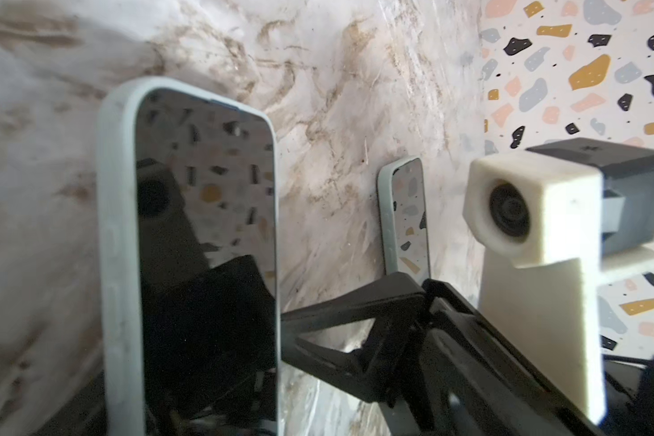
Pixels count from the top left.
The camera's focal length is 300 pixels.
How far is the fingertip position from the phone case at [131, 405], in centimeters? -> 4.6 cm
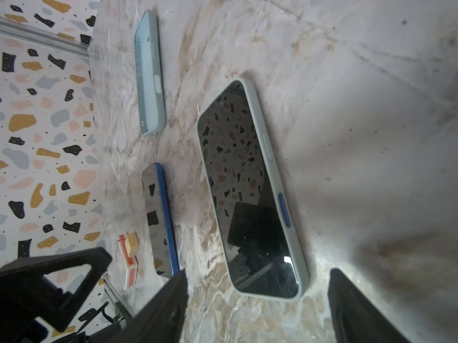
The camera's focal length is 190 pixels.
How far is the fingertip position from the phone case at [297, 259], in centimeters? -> 3.4 cm
